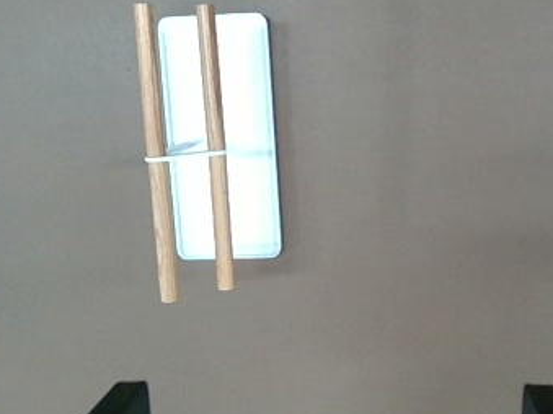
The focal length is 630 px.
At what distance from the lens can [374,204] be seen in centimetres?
62.7

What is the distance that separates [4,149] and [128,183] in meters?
0.132

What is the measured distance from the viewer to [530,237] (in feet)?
1.978

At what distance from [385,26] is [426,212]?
0.611ft

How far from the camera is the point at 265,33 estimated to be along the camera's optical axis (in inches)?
24.11

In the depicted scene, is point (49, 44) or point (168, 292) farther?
point (49, 44)

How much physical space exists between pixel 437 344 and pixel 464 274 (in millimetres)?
80

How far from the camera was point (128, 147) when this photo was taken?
664 mm

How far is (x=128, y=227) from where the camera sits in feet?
2.233

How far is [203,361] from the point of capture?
69.4 centimetres

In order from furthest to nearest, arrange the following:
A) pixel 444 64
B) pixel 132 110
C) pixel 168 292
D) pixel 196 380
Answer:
pixel 196 380, pixel 132 110, pixel 444 64, pixel 168 292

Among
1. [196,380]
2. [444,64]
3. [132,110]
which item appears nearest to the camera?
[444,64]

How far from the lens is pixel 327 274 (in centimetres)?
65.0

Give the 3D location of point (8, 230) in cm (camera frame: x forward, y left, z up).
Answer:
(70.6, 27.4, -2.4)

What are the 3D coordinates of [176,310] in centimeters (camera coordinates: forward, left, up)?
(68.9, 10.1, -10.8)

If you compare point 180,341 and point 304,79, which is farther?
point 180,341

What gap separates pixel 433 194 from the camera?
2.015 feet

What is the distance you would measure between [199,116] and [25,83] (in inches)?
7.11

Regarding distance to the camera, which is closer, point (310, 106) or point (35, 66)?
point (310, 106)

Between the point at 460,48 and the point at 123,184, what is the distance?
1.197 ft

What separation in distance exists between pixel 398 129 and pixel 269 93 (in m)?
0.131

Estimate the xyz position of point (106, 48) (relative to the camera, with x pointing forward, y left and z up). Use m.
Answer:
(0.649, 0.165, 0.157)

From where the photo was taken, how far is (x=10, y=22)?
2.172 ft
